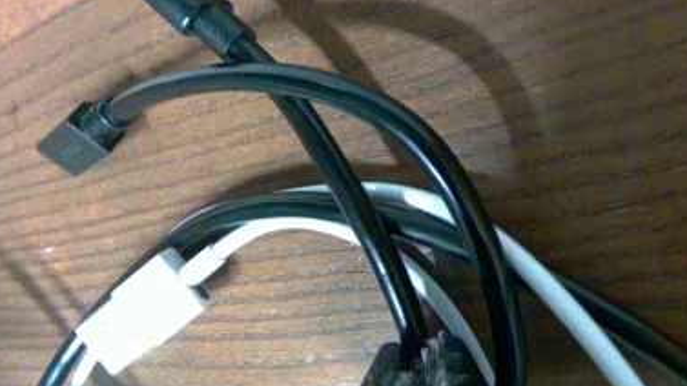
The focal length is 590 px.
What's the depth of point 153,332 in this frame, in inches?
roughly 5.1 in
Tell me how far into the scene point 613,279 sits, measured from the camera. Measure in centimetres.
roughly 8.0 cm
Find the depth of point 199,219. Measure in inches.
roughly 4.7 in
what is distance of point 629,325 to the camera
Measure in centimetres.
roughly 7.6 cm
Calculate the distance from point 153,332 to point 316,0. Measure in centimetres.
roughly 7.6 cm
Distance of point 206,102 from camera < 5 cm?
nope
